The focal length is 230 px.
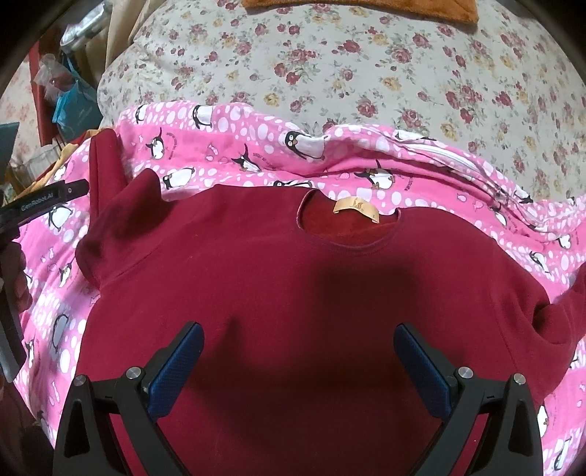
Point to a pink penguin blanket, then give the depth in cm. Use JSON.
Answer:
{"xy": [256, 147], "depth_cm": 28.1}

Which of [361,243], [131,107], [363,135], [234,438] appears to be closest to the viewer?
[234,438]

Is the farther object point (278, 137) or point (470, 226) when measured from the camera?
point (278, 137)

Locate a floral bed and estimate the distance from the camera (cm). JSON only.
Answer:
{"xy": [366, 73], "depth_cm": 22.3}

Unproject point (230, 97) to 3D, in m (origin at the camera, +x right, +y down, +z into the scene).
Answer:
(-0.105, -0.267, 0.291)

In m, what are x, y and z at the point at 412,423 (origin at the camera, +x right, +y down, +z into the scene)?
(0.068, 0.095, 0.092)

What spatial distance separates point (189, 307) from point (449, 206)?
0.295m

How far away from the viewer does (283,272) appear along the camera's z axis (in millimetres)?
164

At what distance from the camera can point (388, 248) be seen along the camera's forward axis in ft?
0.552

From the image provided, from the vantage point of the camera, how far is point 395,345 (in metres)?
0.108

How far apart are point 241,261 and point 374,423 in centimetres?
14.8

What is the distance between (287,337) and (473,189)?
0.944ft

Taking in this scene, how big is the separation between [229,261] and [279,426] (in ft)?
0.414

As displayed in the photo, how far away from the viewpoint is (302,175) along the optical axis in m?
0.288

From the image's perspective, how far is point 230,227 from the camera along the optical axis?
21.3 centimetres

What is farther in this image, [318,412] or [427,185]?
[427,185]

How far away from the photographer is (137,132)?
1.042 ft

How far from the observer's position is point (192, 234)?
7.98 inches

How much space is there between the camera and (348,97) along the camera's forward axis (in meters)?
0.245
